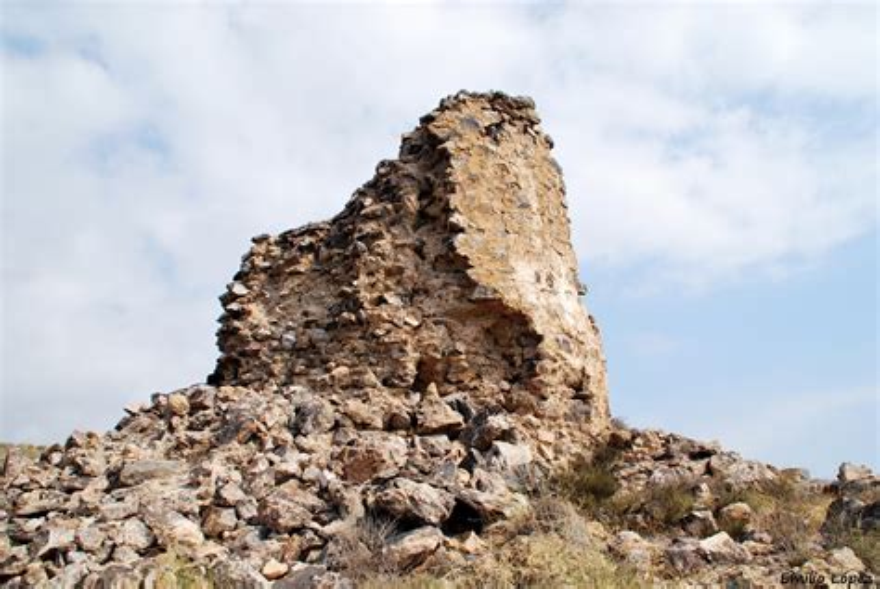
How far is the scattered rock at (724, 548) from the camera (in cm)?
644.1
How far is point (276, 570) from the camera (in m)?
5.81
